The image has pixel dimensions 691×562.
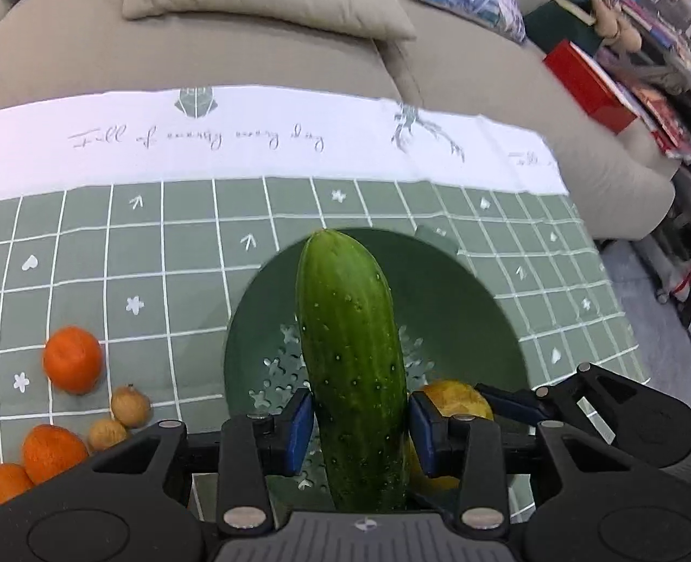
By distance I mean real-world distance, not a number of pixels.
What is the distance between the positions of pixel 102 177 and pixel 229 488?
337 millimetres

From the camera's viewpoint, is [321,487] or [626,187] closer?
[321,487]

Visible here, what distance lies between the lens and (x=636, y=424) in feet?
0.450

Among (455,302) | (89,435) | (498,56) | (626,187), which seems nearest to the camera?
(89,435)

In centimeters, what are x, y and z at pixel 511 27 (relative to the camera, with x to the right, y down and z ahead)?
(39.5, -63.0, 79.1)

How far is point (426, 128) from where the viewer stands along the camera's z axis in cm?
49.3

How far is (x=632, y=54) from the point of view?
109.8cm

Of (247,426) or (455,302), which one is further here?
(455,302)

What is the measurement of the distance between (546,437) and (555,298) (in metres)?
0.379

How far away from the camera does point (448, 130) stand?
0.509 m

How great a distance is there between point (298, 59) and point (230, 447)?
1.720ft

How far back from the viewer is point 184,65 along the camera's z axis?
0.413 m

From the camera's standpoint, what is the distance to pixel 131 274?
0.274 meters

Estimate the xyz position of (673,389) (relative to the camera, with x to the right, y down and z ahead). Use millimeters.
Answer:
(1147, 365, 1037)

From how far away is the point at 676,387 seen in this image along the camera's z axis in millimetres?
1047

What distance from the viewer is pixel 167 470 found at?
6.9cm

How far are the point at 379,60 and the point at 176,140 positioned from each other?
38.6cm

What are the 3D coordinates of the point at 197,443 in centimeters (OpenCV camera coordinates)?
(-3.6, 3.9, 8.8)

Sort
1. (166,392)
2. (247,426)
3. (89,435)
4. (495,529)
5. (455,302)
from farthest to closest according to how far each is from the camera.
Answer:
(455,302) > (166,392) > (89,435) > (247,426) > (495,529)

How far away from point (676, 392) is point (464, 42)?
1.321m

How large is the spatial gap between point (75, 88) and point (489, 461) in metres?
0.513

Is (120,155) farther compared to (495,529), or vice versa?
(120,155)

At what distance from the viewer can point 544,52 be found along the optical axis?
894 millimetres
